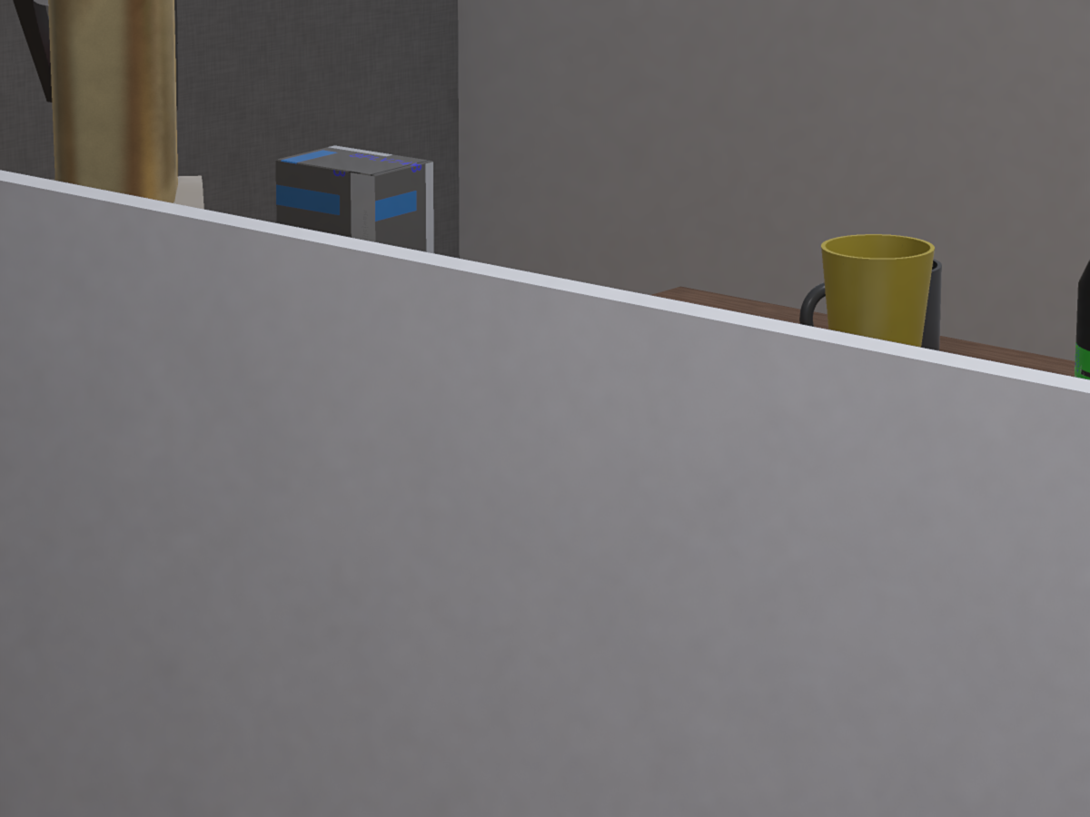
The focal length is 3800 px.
Distance from point <876, 254> to point <395, 60>? Measure in feet.

12.8 ft.

Estimate how far from the lens point <535, 615> is. Measure in feet.

6.6 ft.

Point <444, 211> is how far from point <1050, 531>? Measure in feet.

16.4 ft.

What's the z-distance of point <686, 703> from the camera? Measure in feet.

6.4 ft.

What's the camera's distance to point <444, 211>? Measure in feet.

22.1 ft.

Which one's nearer, point <395, 60> or point <1050, 531>?

Point <1050, 531>.

